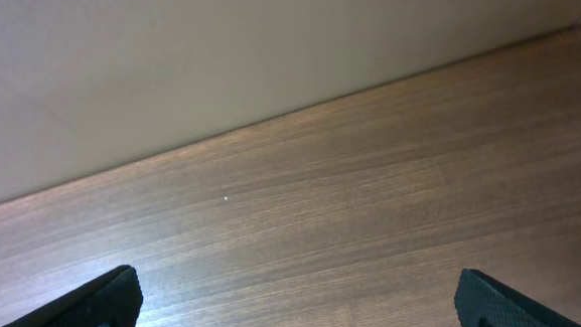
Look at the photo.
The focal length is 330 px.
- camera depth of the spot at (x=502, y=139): 443 millimetres
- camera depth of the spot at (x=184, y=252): 460 millimetres
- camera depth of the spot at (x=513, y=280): 374 millimetres
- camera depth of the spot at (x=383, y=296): 392 millimetres
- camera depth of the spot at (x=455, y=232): 405 millimetres
